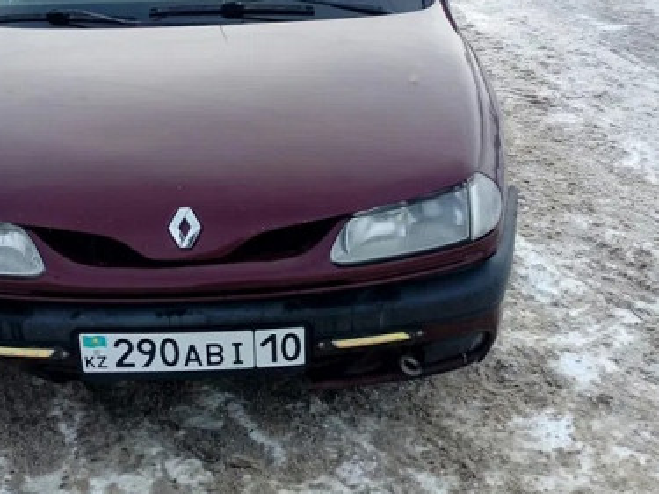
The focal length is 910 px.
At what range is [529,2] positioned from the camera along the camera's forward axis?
848 centimetres

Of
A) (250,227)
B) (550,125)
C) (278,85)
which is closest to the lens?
(250,227)

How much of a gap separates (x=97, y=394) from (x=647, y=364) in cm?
172

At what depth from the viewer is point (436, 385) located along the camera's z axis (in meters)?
2.83

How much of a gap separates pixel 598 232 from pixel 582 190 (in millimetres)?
455

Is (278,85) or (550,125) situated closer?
(278,85)

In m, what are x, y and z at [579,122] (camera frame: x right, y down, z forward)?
(1.37, -0.69, 5.14)

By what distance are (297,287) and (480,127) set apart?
702mm

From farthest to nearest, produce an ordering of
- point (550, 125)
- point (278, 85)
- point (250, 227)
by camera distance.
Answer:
point (550, 125) → point (278, 85) → point (250, 227)

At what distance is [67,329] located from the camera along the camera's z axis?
7.03ft

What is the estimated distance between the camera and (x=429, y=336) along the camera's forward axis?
2.28 m

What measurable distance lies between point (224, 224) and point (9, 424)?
1.01 m

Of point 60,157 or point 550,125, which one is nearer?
point 60,157

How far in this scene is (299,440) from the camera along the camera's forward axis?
101 inches

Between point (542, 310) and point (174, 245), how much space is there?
1.60 m

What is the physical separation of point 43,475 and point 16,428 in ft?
0.82

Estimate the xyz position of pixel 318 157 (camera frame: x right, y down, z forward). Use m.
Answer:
(-0.03, -0.22, 2.26)

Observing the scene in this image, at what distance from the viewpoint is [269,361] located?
2.21 m

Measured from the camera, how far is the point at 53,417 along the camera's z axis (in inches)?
103

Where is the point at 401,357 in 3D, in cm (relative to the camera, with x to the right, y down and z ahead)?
(18, 28, 234)

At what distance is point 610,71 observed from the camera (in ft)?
20.1

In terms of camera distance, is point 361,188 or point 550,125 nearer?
point 361,188

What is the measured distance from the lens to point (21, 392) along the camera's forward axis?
2725 mm
